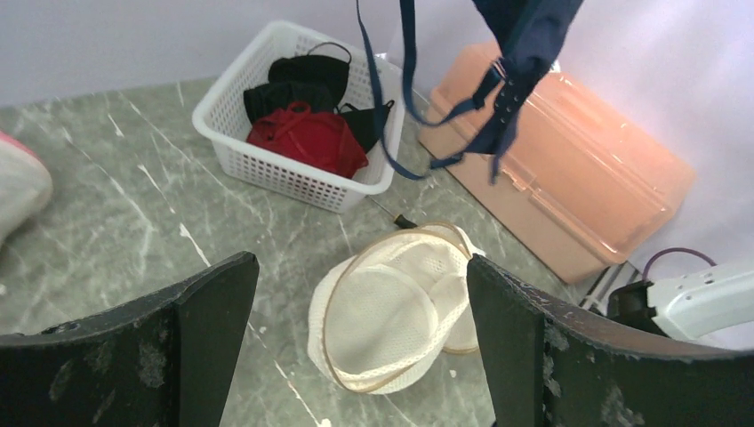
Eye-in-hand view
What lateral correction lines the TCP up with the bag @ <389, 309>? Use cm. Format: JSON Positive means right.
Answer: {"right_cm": 2.2}
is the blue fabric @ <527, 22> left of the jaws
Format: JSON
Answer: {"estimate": false}
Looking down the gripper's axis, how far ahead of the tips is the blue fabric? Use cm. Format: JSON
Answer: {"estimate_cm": 18.0}
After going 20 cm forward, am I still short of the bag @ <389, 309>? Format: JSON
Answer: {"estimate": false}
